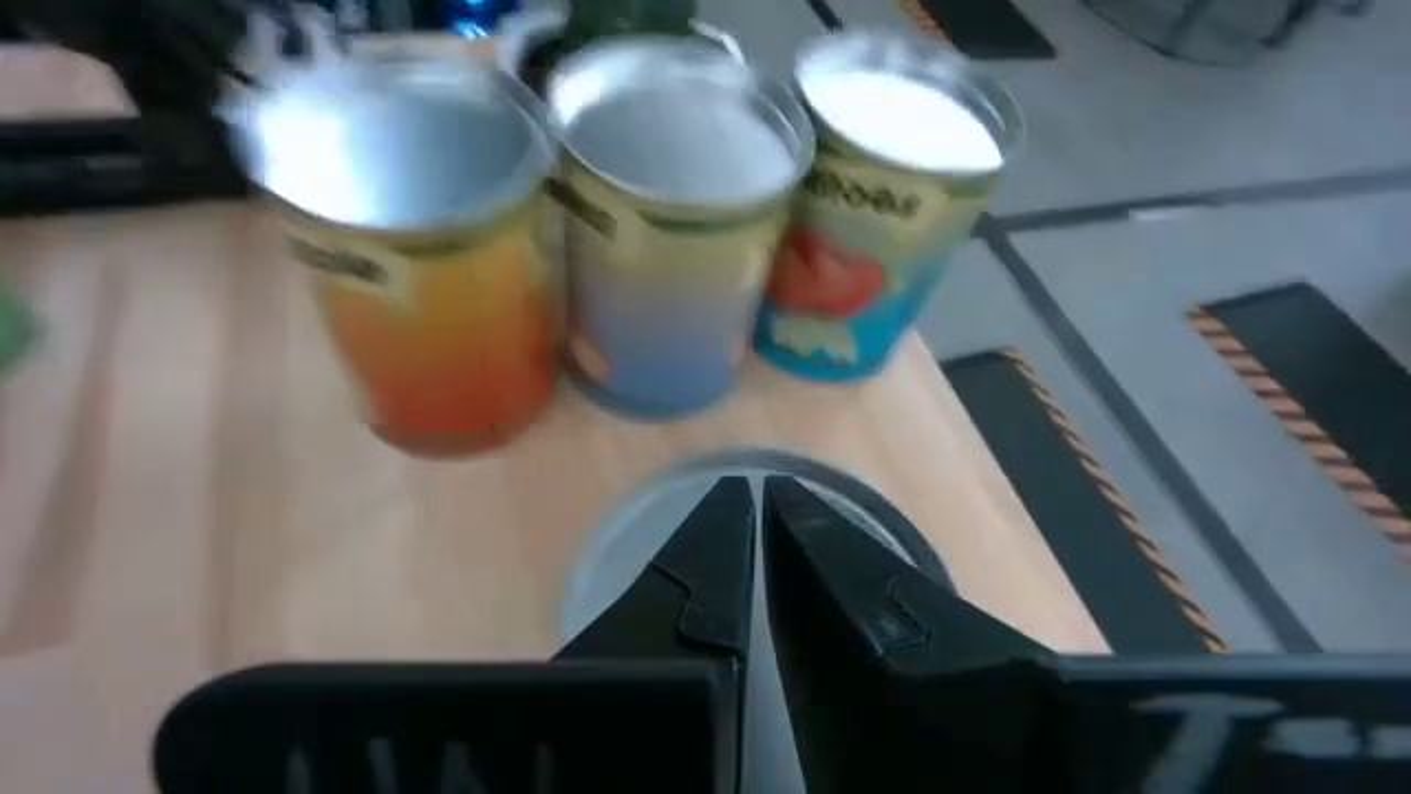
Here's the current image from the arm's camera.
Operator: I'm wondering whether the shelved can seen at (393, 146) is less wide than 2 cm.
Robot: No
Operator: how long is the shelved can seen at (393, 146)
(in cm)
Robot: Approx. 11 cm
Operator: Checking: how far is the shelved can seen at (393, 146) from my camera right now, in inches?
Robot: Approx. 6 in
